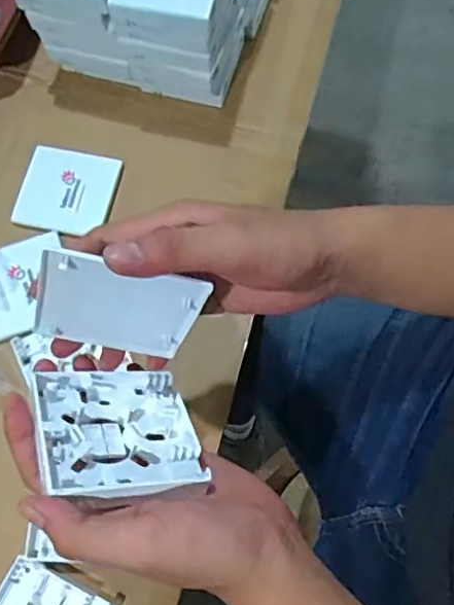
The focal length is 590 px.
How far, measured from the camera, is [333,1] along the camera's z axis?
64.8 cm

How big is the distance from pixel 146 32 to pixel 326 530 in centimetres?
43.5

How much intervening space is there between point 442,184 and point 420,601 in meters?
1.30

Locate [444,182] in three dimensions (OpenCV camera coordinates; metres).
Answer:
(0.533, -0.292, 1.484)

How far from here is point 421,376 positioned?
43.3 cm

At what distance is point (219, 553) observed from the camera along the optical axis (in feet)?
0.89

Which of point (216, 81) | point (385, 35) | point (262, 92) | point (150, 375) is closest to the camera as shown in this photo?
point (150, 375)

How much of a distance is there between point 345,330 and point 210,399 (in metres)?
0.12

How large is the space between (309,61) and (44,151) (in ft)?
0.93

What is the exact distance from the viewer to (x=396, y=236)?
13.41 inches

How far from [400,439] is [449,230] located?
15.6cm

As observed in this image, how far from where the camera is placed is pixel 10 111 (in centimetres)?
58.4

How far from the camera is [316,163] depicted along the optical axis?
1.42m

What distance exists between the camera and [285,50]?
630 millimetres

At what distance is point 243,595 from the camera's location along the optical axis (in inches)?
10.95

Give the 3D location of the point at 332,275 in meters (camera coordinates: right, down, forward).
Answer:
(0.059, -0.015, 0.336)

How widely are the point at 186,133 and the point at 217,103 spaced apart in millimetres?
46

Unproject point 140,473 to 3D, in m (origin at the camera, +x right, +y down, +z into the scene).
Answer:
(-0.047, 0.093, 0.312)

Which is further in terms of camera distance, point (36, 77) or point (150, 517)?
point (36, 77)

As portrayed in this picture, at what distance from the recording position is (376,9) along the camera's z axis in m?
1.53

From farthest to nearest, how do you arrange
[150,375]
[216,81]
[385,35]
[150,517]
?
[385,35] > [216,81] > [150,375] > [150,517]

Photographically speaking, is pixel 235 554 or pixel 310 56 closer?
pixel 235 554
